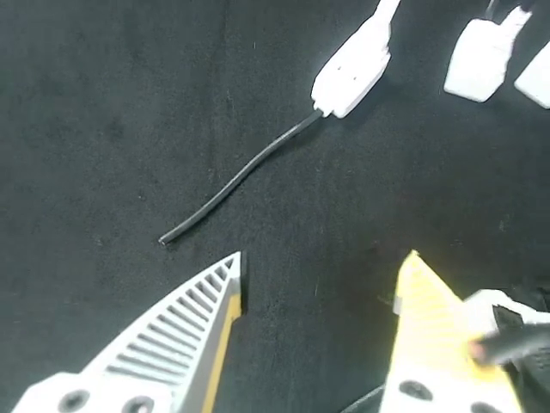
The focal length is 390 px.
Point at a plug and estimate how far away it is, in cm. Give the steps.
Pixel: (482, 53)
Opposite edges: (459, 39), (508, 59)
Span in pixels = √((508 - 459)² + (59 - 39)²) = 53 px
Physical span ≈ 3.4 cm
Depth = focal length · physical span / span in pixels = 390 · 3.4 / 53 = 25.0 cm
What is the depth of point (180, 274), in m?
0.223
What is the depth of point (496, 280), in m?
0.225
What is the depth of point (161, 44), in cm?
26.5
